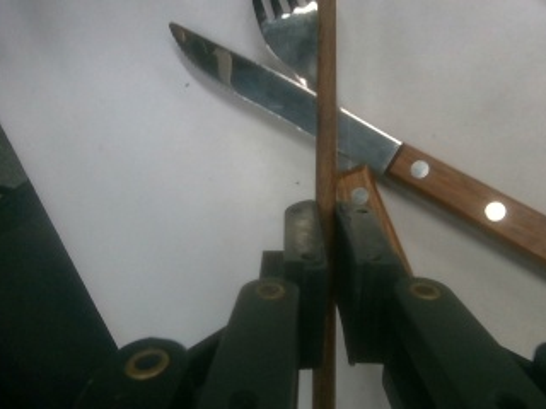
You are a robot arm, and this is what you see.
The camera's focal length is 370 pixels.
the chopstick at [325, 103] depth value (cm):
11.3
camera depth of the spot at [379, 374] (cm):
11.3
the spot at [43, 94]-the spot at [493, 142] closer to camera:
spot at [493, 142]
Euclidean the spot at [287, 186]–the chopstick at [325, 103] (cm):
4.0
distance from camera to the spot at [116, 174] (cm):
16.1
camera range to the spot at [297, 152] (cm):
14.5
